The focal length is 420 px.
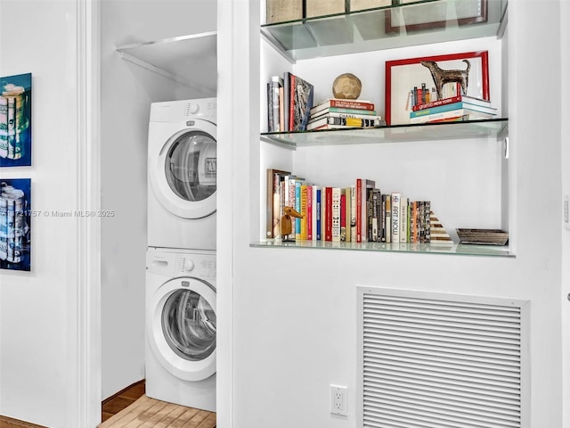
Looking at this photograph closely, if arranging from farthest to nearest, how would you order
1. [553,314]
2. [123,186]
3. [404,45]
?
[123,186] > [404,45] > [553,314]

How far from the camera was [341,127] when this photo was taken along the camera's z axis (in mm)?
1854

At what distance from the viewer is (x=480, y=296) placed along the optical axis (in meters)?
1.44

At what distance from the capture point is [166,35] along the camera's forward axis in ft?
8.29

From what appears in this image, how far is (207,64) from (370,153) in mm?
1231

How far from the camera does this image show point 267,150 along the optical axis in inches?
74.8

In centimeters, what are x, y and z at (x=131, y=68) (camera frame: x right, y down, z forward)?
(-93, -89, 253)

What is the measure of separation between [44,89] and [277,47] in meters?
1.25

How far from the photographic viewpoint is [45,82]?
7.12 feet

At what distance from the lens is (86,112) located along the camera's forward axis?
2123 millimetres

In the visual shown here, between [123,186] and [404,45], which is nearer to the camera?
[404,45]

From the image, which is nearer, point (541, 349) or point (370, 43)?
point (541, 349)

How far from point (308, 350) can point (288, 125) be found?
0.99 meters

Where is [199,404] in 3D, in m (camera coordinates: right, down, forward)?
(-0.47, 1.06, 2.32)

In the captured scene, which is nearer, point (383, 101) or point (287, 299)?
point (287, 299)

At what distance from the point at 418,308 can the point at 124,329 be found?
179cm

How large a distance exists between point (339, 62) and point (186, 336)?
175cm

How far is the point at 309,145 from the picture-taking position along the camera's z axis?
2.19 metres

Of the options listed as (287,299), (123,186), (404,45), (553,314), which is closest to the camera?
(553,314)

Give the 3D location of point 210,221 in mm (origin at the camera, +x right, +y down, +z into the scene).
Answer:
(-415, 42, 2320)

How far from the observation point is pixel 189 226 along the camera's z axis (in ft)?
7.68

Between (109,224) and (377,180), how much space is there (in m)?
1.51

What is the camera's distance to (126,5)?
2361 millimetres
